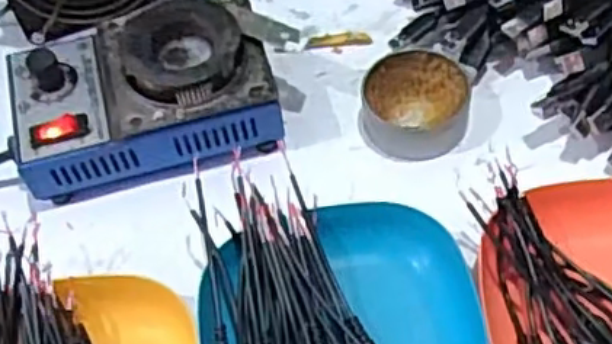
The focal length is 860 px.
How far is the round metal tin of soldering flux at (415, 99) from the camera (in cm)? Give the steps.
Opposite edges: (360, 108), (470, 108)
Real span ≈ 6.6 cm
Span in pixels = 470 − 360 = 110 px
Depth = focal length × real span / span in pixels = 860 × 6.6 / 110 = 51.6 cm
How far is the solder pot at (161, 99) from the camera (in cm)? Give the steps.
Opposite edges: (11, 127), (268, 60)
Real span ≈ 15.7 cm
Span in pixels = √((268 − 11)² + (127 − 60)²) = 266 px
Depth = focal length × real span / span in pixels = 860 × 15.7 / 266 = 50.8 cm
